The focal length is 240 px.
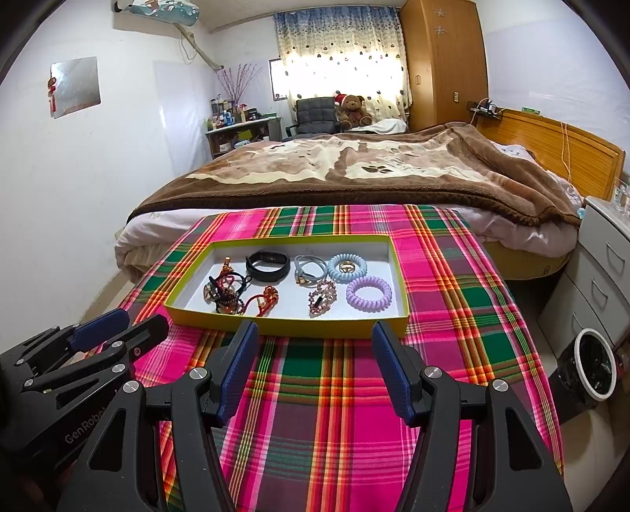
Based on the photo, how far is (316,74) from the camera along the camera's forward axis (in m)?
2.04

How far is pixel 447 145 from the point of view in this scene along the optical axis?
1276mm

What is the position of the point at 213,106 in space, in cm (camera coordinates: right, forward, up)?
(-113.1, 215.8, 179.4)

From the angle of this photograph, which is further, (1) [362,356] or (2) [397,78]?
(2) [397,78]

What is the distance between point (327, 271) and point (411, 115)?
2588 millimetres

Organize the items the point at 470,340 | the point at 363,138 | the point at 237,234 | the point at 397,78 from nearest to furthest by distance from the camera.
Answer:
1. the point at 470,340
2. the point at 237,234
3. the point at 363,138
4. the point at 397,78

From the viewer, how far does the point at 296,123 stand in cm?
237.5

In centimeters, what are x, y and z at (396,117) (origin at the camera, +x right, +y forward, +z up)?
(89.3, 214.9, 157.7)

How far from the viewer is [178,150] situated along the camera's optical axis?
69.38 inches

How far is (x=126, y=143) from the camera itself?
45.72 inches

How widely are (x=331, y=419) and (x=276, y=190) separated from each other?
58.5cm

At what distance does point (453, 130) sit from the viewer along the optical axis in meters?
1.34

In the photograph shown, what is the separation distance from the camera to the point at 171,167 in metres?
1.69

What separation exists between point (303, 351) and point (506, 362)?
21.7cm

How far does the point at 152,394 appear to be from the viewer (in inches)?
2.41

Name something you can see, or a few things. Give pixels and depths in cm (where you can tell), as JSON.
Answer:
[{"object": "yellow-rimmed tray", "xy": [284, 328], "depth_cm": 23.4}, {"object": "black wristband", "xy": [269, 267]}, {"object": "rhinestone clip", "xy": [322, 297], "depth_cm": 27.9}, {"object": "purple coil tie", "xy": [369, 294]}, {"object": "brown blanket", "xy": [354, 166], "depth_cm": 97.3}, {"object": "light-blue coil tie", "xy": [347, 268]}]

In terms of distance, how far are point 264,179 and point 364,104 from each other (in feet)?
6.65

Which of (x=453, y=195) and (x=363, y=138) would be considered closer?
(x=453, y=195)
